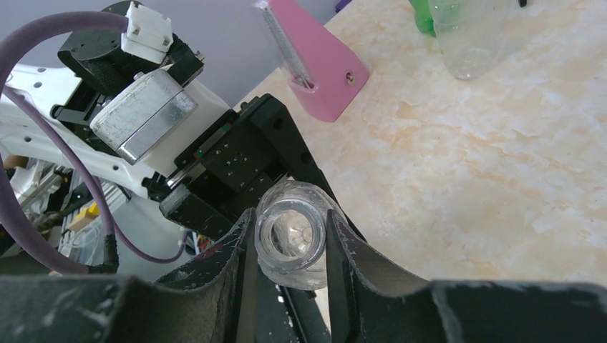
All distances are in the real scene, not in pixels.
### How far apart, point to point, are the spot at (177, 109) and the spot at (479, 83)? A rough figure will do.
Best guess: 39 cm.

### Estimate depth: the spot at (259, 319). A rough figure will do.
It's 5 cm away.

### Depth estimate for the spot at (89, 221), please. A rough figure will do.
About 80 cm.

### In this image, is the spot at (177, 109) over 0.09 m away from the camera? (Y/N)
Y

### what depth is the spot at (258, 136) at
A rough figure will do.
Roughly 20 cm from the viewpoint.

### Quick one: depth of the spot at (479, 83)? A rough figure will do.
The spot at (479, 83) sits about 40 cm away.

